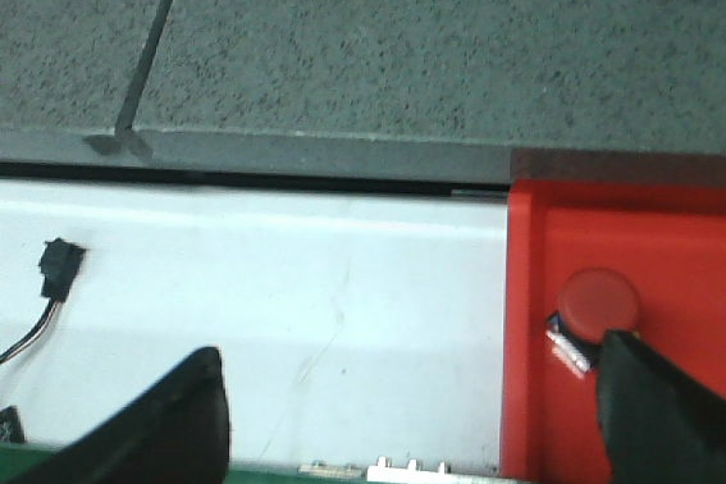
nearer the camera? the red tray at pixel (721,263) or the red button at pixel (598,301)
The red button.
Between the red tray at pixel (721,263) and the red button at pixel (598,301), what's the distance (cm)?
About 12.1 centimetres.
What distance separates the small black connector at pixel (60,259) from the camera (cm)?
About 41.7 centimetres.
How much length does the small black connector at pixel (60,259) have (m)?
About 0.037 metres.
